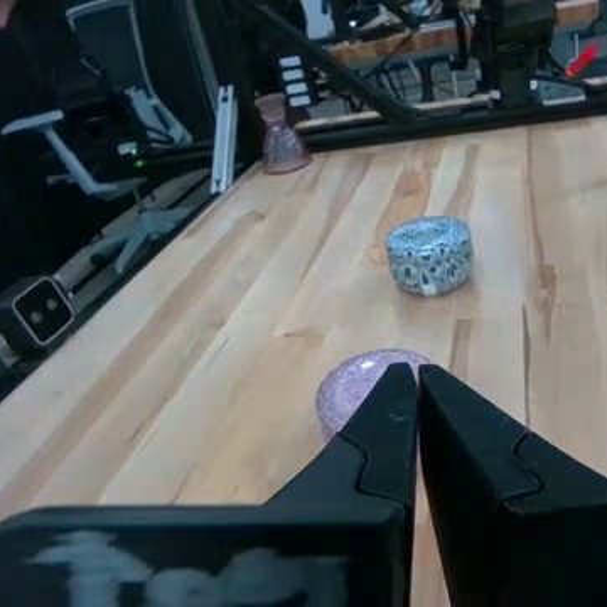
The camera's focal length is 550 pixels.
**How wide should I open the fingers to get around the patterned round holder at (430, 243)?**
5.9 centimeters.

